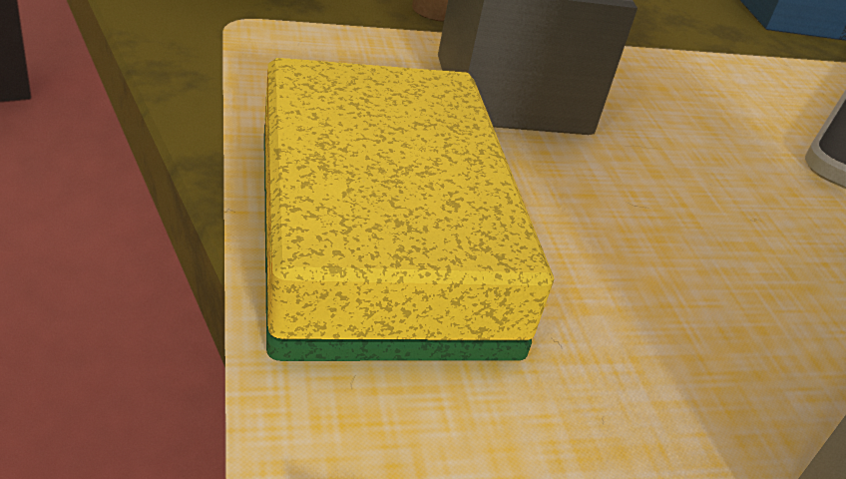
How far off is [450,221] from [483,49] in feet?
0.296

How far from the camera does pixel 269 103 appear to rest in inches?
8.65

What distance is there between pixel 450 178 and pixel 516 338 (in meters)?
0.043

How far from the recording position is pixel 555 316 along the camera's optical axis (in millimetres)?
211

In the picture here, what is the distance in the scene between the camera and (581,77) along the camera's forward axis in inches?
10.64

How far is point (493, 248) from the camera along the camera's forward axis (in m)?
0.184

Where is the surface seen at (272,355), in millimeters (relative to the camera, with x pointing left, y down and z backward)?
(33, 25, -182)

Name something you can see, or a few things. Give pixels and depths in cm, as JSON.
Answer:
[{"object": "sponge", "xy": [392, 220], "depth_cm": 18.6}]

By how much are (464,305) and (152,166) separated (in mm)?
124

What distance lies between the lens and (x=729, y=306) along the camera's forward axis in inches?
8.88

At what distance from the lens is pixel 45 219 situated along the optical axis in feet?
4.993

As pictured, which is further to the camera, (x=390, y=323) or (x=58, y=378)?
(x=58, y=378)

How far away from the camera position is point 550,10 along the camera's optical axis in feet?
0.833

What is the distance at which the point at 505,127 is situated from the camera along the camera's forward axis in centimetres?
28.0

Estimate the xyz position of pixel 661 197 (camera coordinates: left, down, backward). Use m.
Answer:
(-0.076, -0.013, -0.264)

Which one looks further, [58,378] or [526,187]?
[58,378]

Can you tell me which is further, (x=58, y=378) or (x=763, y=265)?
(x=58, y=378)
